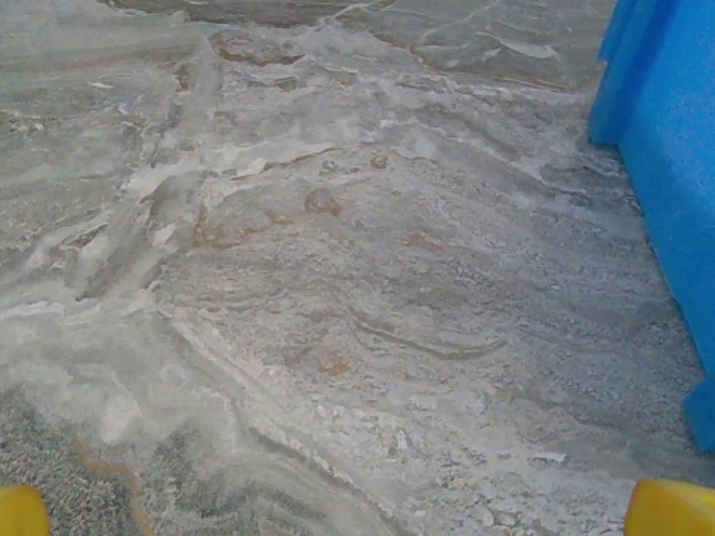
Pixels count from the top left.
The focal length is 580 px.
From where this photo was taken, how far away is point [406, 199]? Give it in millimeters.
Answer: Approx. 231 millimetres.
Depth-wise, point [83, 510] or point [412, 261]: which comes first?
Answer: Point [83, 510].
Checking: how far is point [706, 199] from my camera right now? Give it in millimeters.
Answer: Approx. 180 millimetres.
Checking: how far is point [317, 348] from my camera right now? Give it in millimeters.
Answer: Approx. 184 millimetres.
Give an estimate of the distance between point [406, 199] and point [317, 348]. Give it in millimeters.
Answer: Approx. 77 millimetres.
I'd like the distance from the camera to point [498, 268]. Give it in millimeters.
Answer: Approx. 208 millimetres.
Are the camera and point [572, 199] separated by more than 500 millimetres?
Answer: No.
